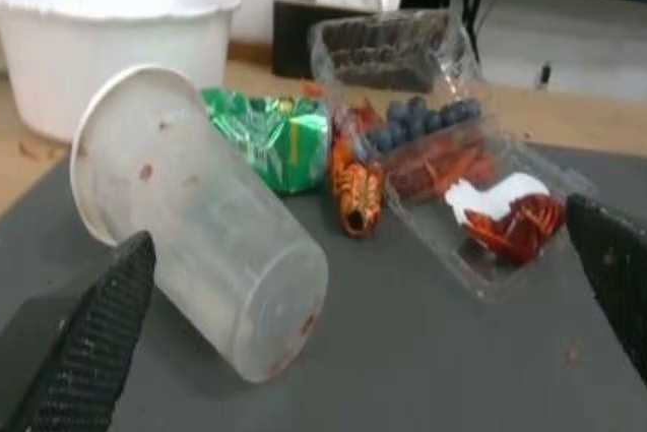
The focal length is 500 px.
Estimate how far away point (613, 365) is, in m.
0.271
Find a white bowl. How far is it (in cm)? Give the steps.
Location: (108, 40)
Endpoints: (4, 56), (225, 56)
Span in pixels = 225 − 4 = 221 px
Real span ≈ 18.5 cm
Depth = focal length × real span ÷ span in pixels = 500 × 18.5 ÷ 221 = 41.9 cm
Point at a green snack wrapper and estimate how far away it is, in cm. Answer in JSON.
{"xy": [270, 136], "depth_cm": 37.8}
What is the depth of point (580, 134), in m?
0.620
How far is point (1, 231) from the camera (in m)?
0.316
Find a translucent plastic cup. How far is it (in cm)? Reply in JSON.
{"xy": [194, 223], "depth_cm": 22.9}
